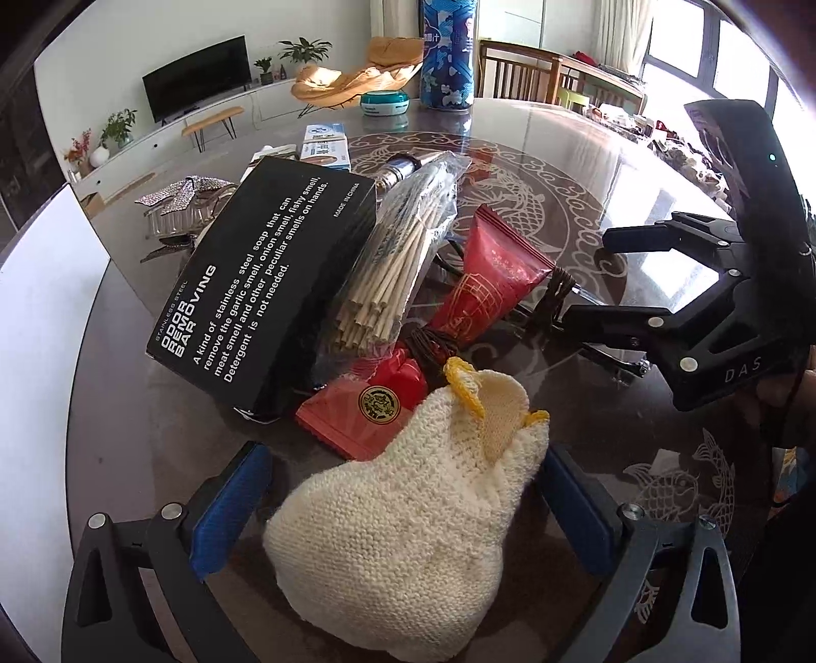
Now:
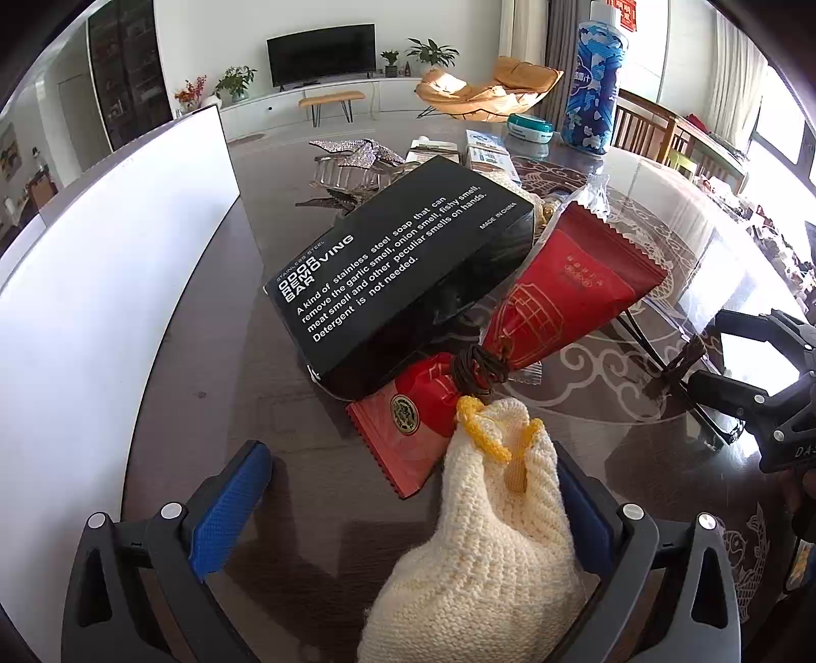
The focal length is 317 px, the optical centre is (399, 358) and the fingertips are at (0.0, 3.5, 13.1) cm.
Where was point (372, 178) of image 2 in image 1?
[194, 215]
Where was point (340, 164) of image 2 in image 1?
[162, 213]
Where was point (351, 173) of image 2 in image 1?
[176, 217]
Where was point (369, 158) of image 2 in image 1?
[186, 198]
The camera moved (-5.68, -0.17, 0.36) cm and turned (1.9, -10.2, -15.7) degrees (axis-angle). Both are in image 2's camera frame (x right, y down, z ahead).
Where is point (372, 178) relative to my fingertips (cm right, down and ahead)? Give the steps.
Match in image 1: (194, 215)
Lens distortion: too large to triangulate
Depth: about 18.0 cm
Right of the camera: about -1.7 cm
Down from the camera: about -11.6 cm
Offset = (right, down, depth) - fingertips = (-1.7, -11.6, 18.0) - (0.0, 3.5, 13.1) = (-1.7, -15.1, 4.9) cm
Between the fingers? no
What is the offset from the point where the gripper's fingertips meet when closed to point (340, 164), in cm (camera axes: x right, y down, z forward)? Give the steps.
Match in image 1: (162, 213)
Lens distortion: too large to triangulate
Depth: about 17.1 cm
Right of the camera: about -3.7 cm
Down from the camera: about -12.3 cm
Offset = (right, down, depth) - fingertips = (-3.7, -12.3, 17.1) - (0.0, 3.5, 13.1) = (-3.7, -15.8, 4.0) cm
Between the fingers? no
